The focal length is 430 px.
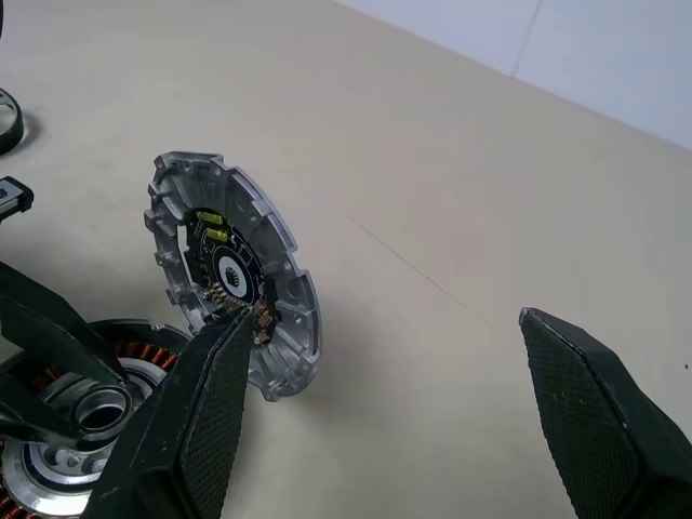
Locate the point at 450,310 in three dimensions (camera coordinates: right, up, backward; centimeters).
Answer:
(6.1, -2.9, -24.1)

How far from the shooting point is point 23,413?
0.14 meters

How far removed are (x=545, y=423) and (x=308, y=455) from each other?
0.11 metres

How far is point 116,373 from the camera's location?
153mm

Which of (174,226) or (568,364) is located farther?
(174,226)

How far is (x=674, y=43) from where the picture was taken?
0.44 metres

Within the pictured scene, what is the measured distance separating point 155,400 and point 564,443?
7.5 cm

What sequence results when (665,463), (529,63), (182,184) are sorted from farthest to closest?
(529,63), (182,184), (665,463)

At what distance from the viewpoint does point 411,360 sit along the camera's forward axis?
209mm

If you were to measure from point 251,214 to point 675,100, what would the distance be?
1.753 feet

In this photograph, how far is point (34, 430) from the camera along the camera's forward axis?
0.14 m

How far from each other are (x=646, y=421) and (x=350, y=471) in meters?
0.13

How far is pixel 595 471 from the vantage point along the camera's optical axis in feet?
0.23

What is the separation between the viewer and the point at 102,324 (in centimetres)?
18.4

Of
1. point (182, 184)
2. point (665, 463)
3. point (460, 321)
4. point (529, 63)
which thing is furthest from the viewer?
point (529, 63)

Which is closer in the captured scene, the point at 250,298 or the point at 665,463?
the point at 665,463

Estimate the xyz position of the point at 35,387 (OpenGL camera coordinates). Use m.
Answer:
(-0.124, -0.051, -0.169)

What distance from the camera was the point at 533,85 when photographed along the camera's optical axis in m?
0.56

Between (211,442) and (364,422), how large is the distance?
12.6 cm

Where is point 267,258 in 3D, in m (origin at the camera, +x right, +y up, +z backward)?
(-0.022, 0.000, -0.125)

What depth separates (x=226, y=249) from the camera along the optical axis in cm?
14.8

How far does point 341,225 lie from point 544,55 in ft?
1.39

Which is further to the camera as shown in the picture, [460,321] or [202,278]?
[460,321]
